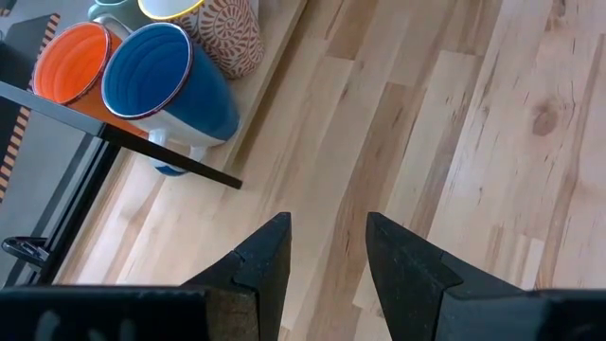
Along the camera axes (x right, y up, z backward), how far is the handle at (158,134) from the camera in each direction? Give signed values in mm. [-120, 32, -249]
Measured from the camera, what are the coordinates of the blue mug along x right, y up, z backward? Please use mm. [-90, 51, -248]
